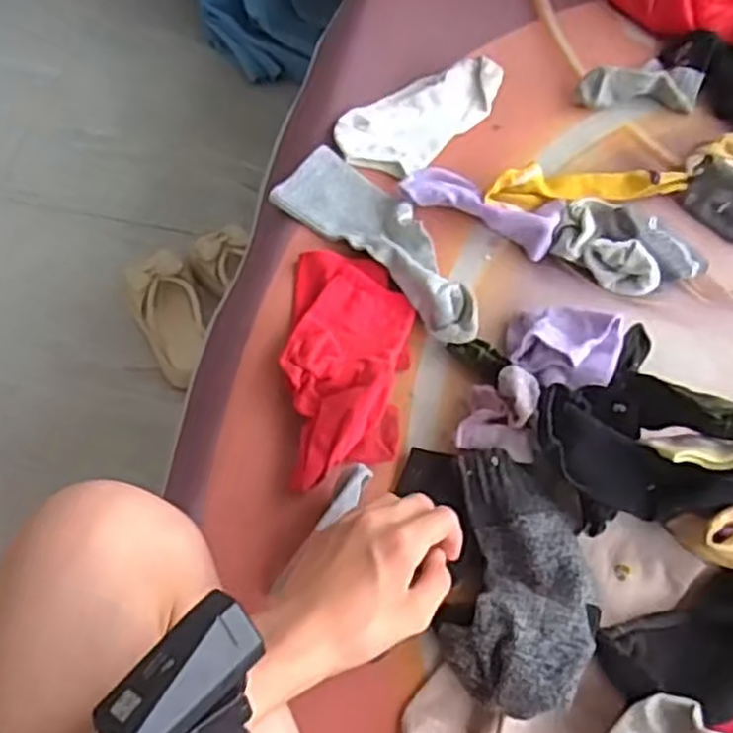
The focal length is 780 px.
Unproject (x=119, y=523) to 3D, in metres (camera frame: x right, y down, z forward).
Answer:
(-0.131, 0.083, 0.413)

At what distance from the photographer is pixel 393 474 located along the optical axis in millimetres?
572

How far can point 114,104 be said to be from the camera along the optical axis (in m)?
1.410

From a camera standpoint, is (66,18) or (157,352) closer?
(157,352)

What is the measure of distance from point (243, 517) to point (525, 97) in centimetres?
48.9

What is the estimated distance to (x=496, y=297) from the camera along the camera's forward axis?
65.1 cm

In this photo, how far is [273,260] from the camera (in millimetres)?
672

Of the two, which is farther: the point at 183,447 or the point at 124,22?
the point at 124,22

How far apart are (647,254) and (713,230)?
109mm

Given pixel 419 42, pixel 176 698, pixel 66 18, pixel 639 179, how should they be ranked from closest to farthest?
pixel 176 698
pixel 639 179
pixel 419 42
pixel 66 18

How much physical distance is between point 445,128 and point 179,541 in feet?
1.564

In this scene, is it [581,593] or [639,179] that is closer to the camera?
[581,593]

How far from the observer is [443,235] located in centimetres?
68.3

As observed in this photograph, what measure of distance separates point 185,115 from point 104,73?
161mm

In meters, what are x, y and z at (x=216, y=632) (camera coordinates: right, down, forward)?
(-0.063, 0.113, 0.331)

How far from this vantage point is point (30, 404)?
41.70 inches

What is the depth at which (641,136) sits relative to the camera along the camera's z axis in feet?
2.430

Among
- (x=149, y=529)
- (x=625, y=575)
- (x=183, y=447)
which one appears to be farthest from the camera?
(x=183, y=447)

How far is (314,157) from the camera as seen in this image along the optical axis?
2.306 feet

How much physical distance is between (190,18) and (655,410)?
144.0 cm

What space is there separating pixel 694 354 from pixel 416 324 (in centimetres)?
22.3

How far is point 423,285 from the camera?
0.618m

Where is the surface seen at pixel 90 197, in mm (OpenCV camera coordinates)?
(-475, -291, 1343)
